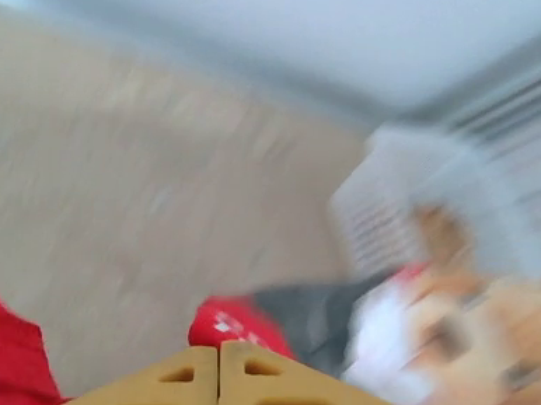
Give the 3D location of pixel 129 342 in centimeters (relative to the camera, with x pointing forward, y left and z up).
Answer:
(40.3, 10.5, -10.4)

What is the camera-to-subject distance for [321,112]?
28.46 inches

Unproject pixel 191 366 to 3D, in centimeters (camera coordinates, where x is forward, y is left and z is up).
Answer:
(8.3, 1.2, -2.5)

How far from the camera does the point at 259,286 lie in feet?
1.696

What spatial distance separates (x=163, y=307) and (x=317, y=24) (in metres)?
0.428

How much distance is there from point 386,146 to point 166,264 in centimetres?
27.7

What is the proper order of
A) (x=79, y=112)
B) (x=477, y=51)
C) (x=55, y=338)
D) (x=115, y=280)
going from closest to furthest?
(x=55, y=338) → (x=115, y=280) → (x=79, y=112) → (x=477, y=51)

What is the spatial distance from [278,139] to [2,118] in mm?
313

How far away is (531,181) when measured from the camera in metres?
0.800

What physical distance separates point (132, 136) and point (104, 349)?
0.189 m

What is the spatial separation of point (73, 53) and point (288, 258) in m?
0.285

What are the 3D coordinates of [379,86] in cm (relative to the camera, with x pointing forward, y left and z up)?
(85.8, -16.7, 18.0)

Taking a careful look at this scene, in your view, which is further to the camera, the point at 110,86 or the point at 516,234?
the point at 516,234

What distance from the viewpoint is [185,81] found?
21.94 inches

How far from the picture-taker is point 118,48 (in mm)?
511

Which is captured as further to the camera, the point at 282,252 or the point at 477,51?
the point at 477,51

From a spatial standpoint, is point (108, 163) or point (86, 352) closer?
point (86, 352)

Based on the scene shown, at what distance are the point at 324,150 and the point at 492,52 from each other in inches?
13.38

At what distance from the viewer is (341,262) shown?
615mm

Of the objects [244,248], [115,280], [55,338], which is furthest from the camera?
[244,248]

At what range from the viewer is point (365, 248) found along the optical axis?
1.952 ft

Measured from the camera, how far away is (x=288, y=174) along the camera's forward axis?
24.12 inches

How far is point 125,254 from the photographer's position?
429mm
